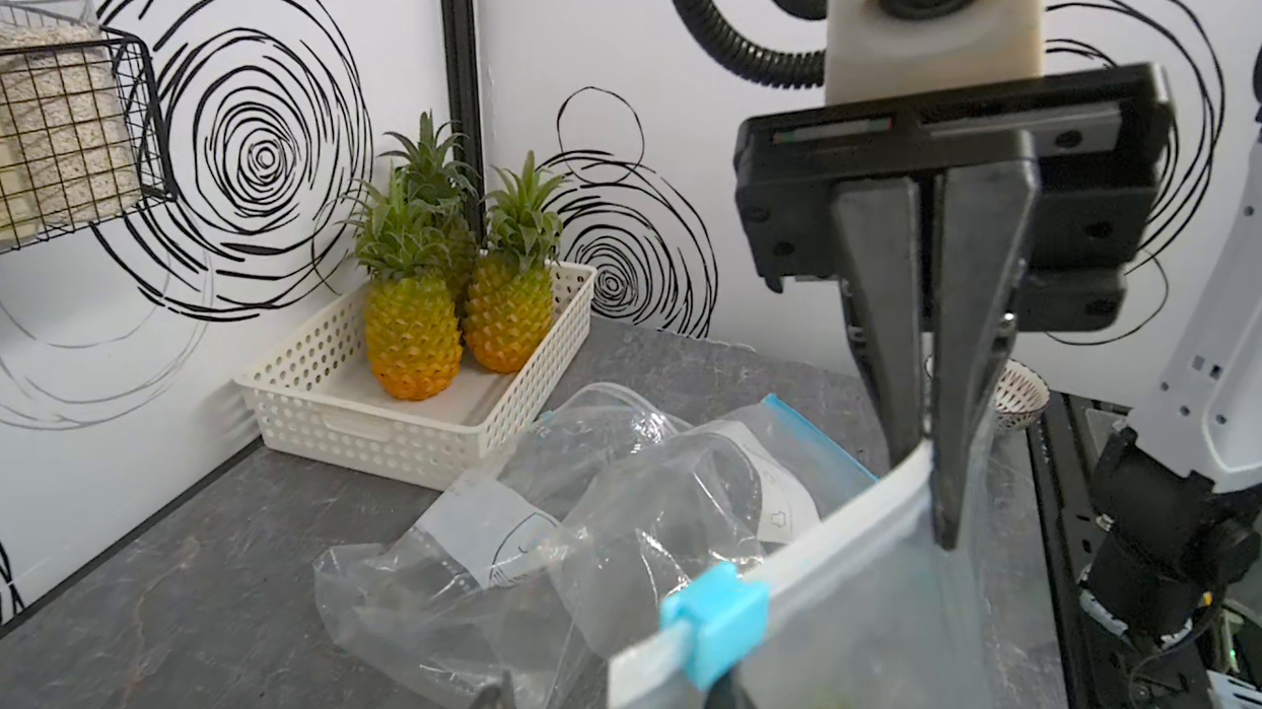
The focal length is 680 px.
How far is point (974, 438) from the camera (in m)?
0.160
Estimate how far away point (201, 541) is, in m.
0.570
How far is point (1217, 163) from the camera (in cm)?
63.6
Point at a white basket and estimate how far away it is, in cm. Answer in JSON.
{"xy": [327, 412], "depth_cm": 60.3}
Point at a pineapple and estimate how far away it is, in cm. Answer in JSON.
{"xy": [509, 298], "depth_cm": 73.4}
